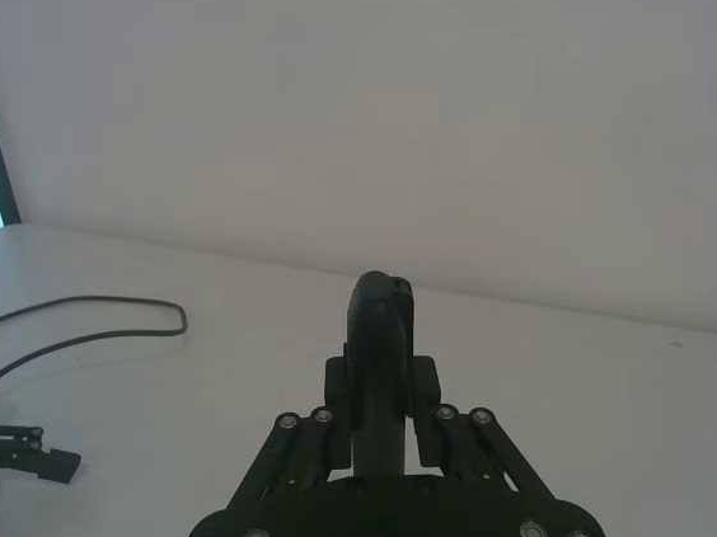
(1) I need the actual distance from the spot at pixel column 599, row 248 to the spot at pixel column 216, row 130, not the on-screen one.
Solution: 44cm
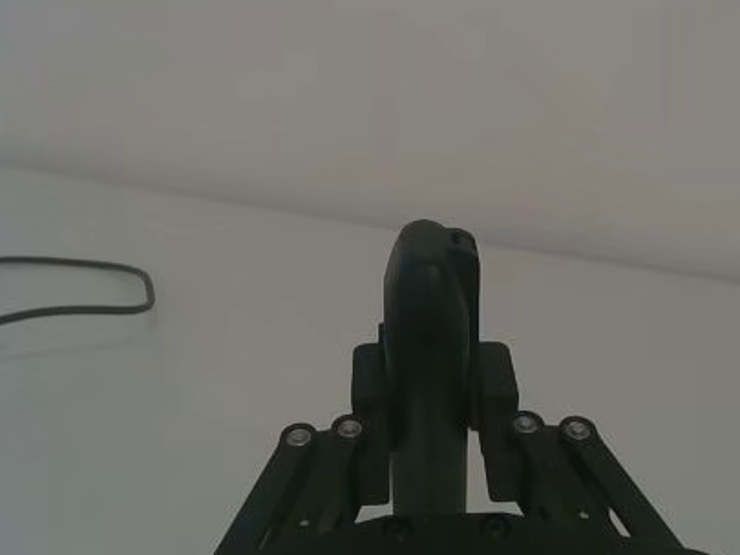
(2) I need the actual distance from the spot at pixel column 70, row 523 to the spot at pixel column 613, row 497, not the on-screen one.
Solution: 29cm
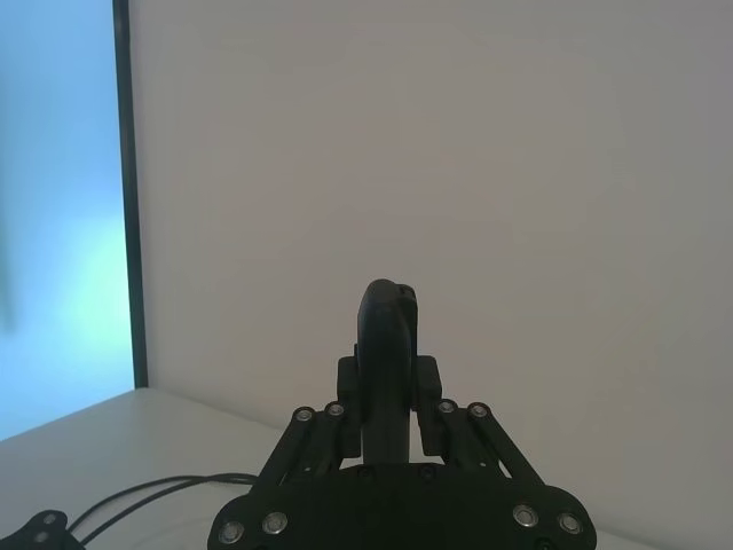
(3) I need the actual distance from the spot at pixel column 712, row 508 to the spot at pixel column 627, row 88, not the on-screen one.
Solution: 44cm
